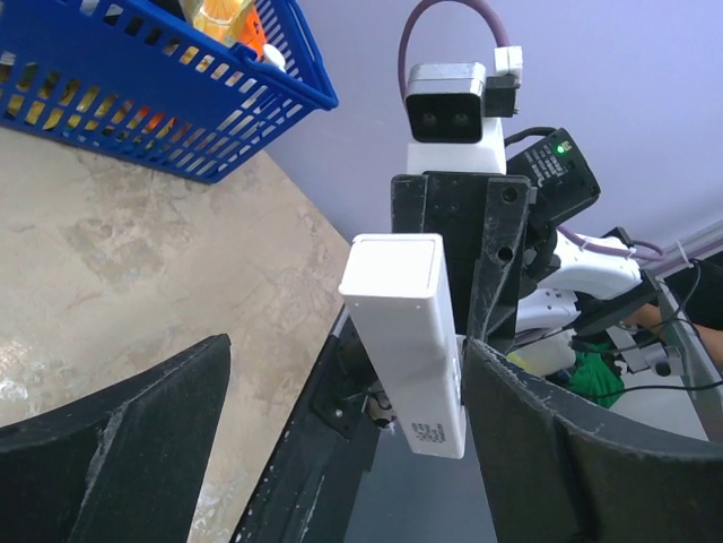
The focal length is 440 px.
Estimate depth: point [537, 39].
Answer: 0.593 meters
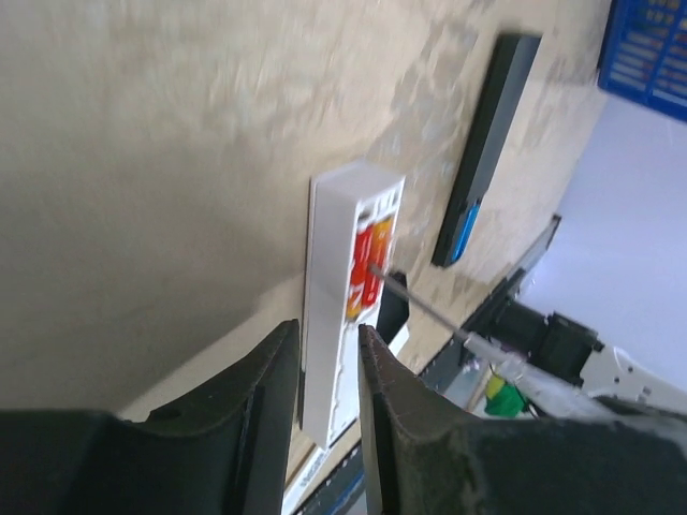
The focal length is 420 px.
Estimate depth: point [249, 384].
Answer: 0.087 meters
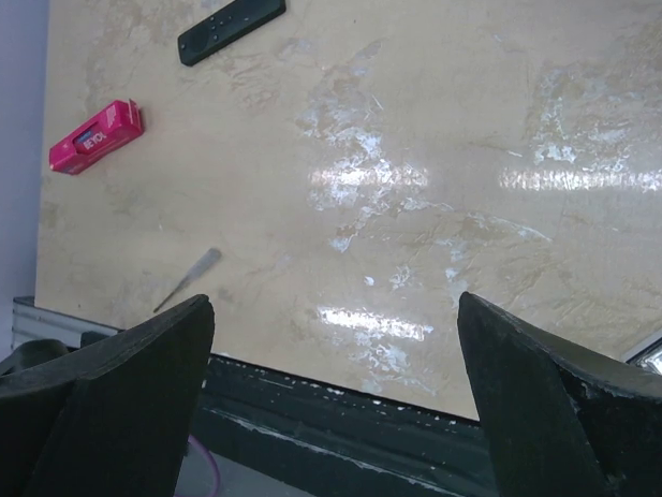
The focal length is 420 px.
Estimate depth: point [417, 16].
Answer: 0.383 meters
